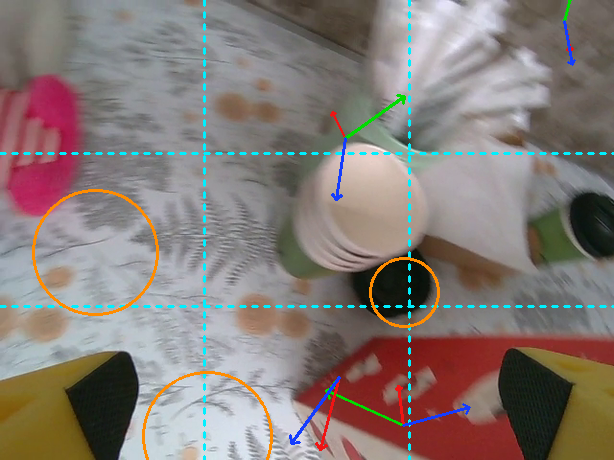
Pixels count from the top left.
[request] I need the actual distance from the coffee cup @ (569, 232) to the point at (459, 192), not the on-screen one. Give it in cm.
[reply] Approx. 13 cm
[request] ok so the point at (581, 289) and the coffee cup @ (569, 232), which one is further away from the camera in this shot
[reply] The point at (581, 289)
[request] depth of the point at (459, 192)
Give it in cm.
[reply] Approx. 46 cm
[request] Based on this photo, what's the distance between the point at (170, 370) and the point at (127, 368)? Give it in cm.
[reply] Approx. 26 cm
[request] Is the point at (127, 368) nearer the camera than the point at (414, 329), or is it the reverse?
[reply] The point at (127, 368)
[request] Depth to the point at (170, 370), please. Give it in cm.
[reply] Approx. 33 cm
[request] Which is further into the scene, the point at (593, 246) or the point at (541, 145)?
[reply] The point at (541, 145)
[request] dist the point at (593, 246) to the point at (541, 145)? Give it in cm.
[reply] Approx. 30 cm
